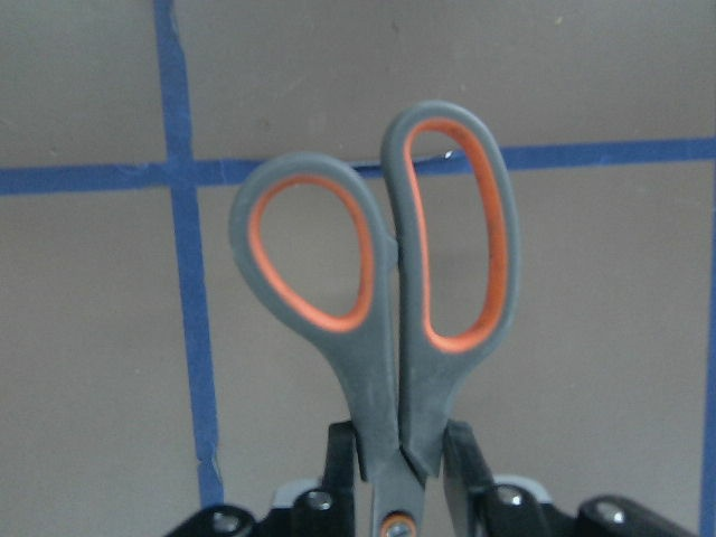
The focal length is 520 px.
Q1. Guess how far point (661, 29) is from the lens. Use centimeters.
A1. About 22.7 cm.

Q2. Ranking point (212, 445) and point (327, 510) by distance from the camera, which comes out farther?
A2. Point (212, 445).

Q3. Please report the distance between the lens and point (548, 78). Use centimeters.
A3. About 22.1 cm.

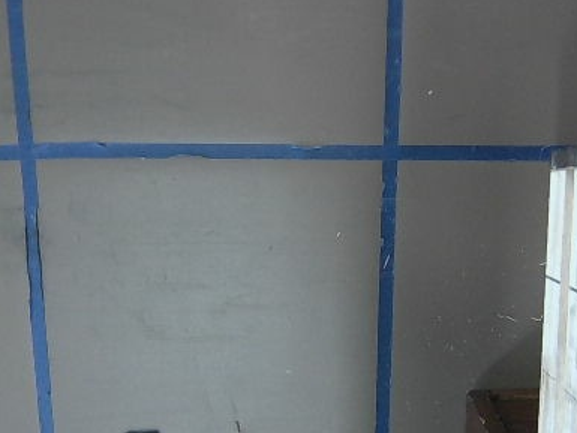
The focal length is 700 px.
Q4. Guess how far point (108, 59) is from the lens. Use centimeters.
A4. About 46.0 cm.

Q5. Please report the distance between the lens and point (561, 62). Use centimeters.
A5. About 44.2 cm.

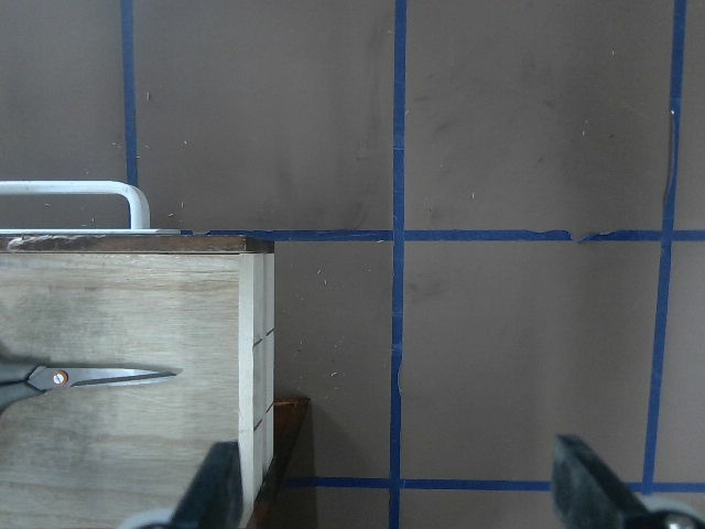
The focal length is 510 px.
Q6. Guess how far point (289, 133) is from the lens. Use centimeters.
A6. About 45.5 cm.

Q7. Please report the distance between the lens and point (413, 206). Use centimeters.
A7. About 45.8 cm.

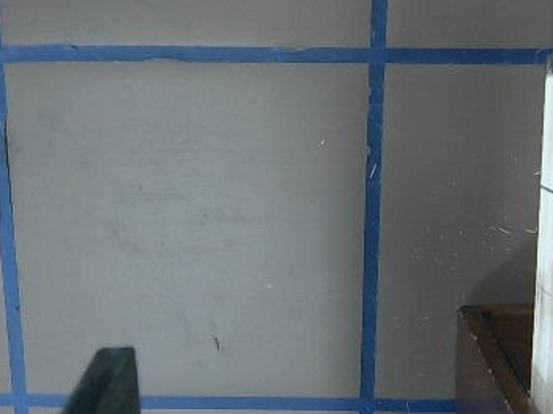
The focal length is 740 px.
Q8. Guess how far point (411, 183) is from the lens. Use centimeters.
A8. About 46.7 cm.

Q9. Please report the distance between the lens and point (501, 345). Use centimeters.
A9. About 43.1 cm.

